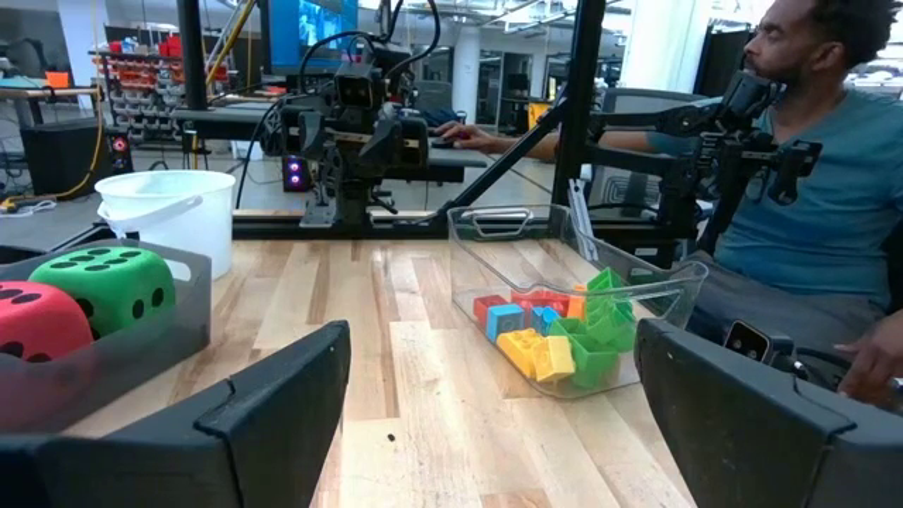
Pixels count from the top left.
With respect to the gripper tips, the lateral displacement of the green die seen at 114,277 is 289 mm to the left.
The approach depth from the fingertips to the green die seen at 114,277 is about 244 mm.
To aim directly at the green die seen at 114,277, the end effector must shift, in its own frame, down.
